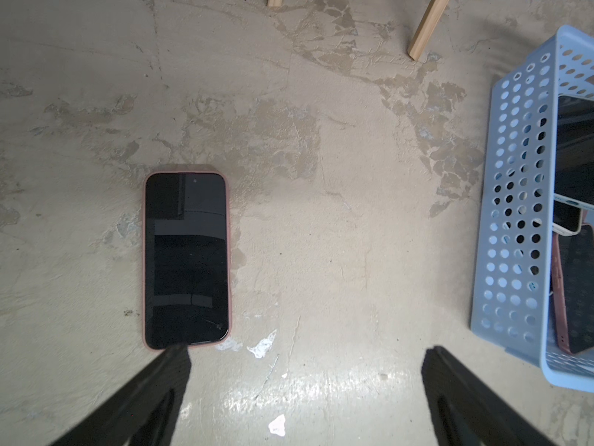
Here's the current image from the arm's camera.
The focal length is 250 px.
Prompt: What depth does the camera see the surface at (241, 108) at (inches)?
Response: 10.0 inches

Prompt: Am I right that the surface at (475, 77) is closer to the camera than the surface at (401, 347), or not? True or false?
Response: false

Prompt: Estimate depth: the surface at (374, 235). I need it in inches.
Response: 10.6 inches

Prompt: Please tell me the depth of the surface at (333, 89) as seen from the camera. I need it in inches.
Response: 10.8 inches

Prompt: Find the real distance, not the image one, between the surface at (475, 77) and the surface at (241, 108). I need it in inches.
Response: 12.2 inches

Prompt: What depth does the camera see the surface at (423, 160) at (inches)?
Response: 11.4 inches

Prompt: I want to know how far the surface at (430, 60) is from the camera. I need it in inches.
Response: 12.0 inches

